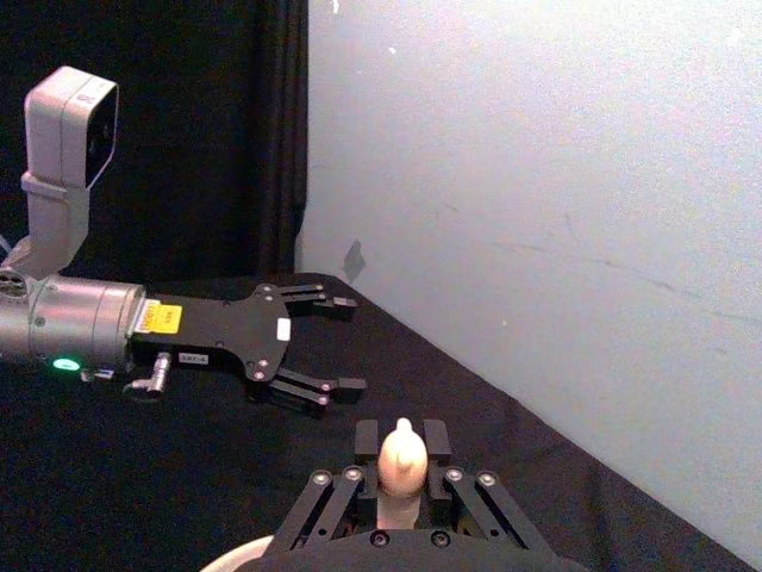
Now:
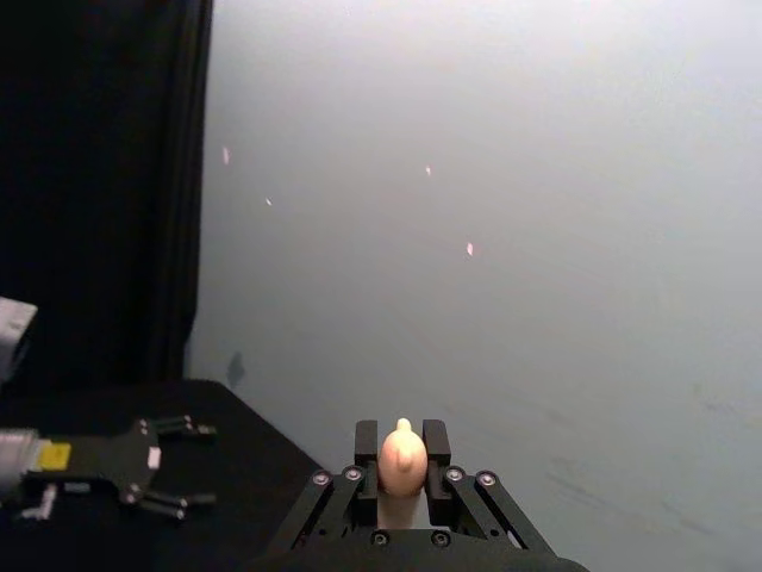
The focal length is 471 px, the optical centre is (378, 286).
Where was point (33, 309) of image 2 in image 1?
[111, 86]
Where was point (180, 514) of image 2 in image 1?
[322, 400]
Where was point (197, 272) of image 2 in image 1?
[306, 155]
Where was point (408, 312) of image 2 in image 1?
[604, 160]
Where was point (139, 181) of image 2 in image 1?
[241, 49]
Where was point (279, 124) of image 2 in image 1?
out of view
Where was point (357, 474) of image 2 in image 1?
on the gripper
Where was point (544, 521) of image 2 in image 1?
out of view
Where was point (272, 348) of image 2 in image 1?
[397, 231]
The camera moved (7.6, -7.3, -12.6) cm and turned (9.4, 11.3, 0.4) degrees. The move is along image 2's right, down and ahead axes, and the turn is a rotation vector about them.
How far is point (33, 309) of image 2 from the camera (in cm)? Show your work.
Same point in image 1: (111, 86)
Lens distortion: small
With the camera's turn undone = (111, 86) rotated by (-9.4, -11.3, -0.4) degrees = (-9, 153)
Shift in y = 153 - 309 = -156 px
Pixels from centre = 153 - 286 = -133 px
Depth = (focal length * move down - pixels from centre * move ahead) / shift = (471 * (-7.3) - (-133) * (-12.6)) / (-156) = (-3438.3 - 1675.8) / (-156) = -5114.1 / (-156) = 32.8 cm
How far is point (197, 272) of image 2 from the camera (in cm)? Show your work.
Same point in image 1: (306, 155)
Lens distortion: small
With the camera's turn undone = (306, 155) rotated by (-9.4, -11.3, -0.4) degrees = (210, 232)
Shift in y = 232 - 272 = -40 px
Pixels from centre = 232 - 286 = -54 px
Depth = (focal length * move down - pixels from centre * move ahead) / shift = (471 * (-7.3) - (-54) * (-12.6)) / (-40) = (-3438.3 - 680.4) / (-40) = -4118.7 / (-40) = 103.0 cm
